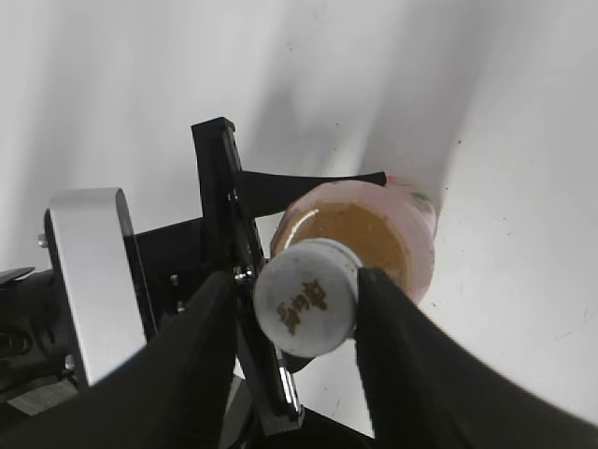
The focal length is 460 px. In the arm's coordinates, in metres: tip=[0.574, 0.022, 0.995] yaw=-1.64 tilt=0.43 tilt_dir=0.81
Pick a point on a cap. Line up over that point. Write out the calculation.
Cap: pixel (306, 296)
Where the gripper would land: (297, 303)
Gap right in the picture ≈ 0.003 m
Gap up in the picture ≈ 0.003 m
Picture right, in the arm's axes = (cos(yaw), sin(yaw)) = (cos(-1.64), sin(-1.64)) = (-0.069, -0.998)
Picture up, in the arm's axes = (-sin(yaw), cos(yaw)) = (0.998, -0.069)
Move = gap right · picture right + gap up · picture up = 0.003 · (-0.069, -0.998) + 0.003 · (0.998, -0.069) = (0.003, -0.003) m
Goal = tip + move = (0.574, 0.022) + (0.003, -0.003) = (0.577, 0.019) m
Length of the move = √(0.003² + (-0.003)²) = 0.004 m
Lined up to begin with (within 0.02 m)? 0.004 < 0.02, so yes
